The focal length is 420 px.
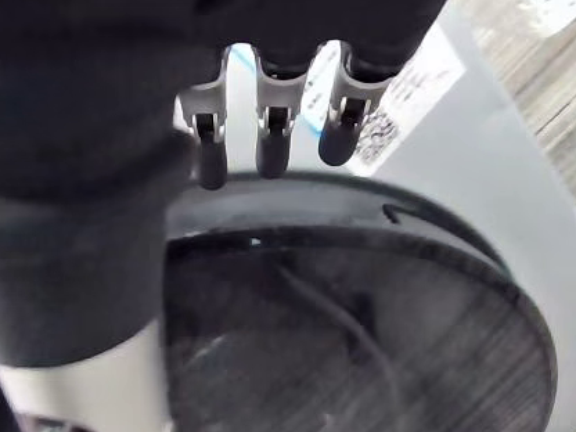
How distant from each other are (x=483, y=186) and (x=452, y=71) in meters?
0.06

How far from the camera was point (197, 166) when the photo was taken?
0.14 meters

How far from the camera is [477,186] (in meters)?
0.21

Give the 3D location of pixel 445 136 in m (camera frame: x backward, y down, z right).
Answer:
(-0.198, -0.036, 0.071)

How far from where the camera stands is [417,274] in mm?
199

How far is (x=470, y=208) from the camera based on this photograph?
220 mm

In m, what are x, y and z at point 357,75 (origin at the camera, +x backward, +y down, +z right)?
(-0.118, -0.038, 0.019)

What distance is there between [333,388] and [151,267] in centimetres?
20.5

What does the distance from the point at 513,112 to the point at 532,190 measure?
46mm

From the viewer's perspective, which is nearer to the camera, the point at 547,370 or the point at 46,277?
the point at 46,277

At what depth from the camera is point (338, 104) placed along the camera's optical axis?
0.14 m

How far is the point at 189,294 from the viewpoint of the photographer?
16.4 cm

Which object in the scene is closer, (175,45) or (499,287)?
(175,45)

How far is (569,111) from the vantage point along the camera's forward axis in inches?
29.96

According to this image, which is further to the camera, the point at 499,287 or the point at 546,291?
the point at 546,291

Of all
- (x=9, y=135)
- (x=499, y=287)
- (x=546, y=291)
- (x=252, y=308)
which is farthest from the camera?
(x=546, y=291)

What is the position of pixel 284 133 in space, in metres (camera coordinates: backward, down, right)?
(-0.143, -0.028, -0.002)

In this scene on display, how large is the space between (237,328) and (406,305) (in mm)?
84

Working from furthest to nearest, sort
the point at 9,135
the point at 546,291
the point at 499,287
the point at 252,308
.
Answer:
the point at 546,291 → the point at 499,287 → the point at 252,308 → the point at 9,135

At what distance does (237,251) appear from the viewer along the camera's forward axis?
0.525 ft

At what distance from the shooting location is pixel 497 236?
0.767ft

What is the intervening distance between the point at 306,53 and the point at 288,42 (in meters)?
0.02
